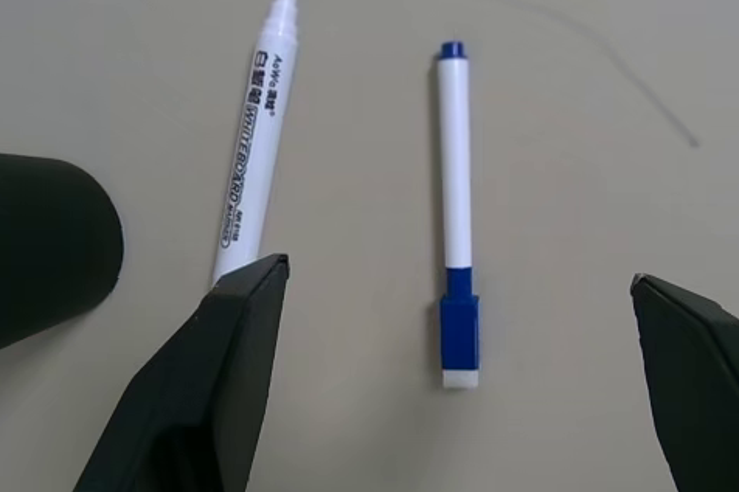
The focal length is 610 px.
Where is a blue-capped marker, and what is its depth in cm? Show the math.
Pixel: (458, 308)
Endpoints: (449, 42), (461, 386)
Span in the image = sqrt((461 - 449)^2 + (386 - 42)^2) = 344 px
Real span ≈ 11.6 cm
Depth = focal length * real span / span in the image = 610 * 11.6 / 344 = 20.6 cm
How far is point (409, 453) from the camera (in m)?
0.228
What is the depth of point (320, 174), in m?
0.218
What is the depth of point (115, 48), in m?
0.223
